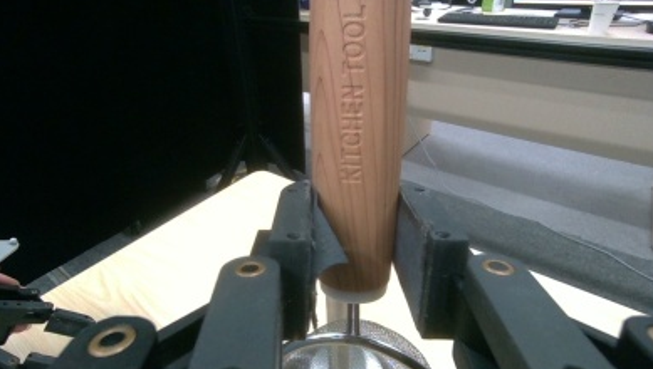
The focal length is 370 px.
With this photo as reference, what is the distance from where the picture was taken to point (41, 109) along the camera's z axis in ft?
3.331

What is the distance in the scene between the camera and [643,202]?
181.0cm

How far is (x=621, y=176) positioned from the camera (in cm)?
199.2

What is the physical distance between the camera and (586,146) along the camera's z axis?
1483 mm

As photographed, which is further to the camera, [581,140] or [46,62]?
[581,140]

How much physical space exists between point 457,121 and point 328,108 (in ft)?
5.763

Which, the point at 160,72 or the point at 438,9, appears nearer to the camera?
the point at 160,72

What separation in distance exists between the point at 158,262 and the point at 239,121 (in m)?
1.178

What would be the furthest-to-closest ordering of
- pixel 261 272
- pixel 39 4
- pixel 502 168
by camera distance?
pixel 502 168 → pixel 39 4 → pixel 261 272

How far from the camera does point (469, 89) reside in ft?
5.296

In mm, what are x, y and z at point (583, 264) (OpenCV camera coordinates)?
(1036, 322, 1485)

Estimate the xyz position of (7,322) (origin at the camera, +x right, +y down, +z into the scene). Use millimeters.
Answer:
(-292, 127, 325)

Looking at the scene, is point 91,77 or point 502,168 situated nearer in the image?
point 91,77

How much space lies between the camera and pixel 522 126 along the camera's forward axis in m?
1.572

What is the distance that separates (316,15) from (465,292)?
0.227 ft

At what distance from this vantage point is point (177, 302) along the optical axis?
1.483 ft

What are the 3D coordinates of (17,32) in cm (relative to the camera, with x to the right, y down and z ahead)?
(-80.1, -39.5, 92.3)

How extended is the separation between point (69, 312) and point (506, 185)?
2.015 metres

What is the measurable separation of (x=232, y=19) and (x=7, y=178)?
889 millimetres

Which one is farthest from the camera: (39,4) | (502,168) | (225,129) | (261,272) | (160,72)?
(502,168)

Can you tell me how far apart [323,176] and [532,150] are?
2533 mm

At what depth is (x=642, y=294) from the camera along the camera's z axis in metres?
1.356

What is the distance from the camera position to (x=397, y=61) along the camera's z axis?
0.282 feet
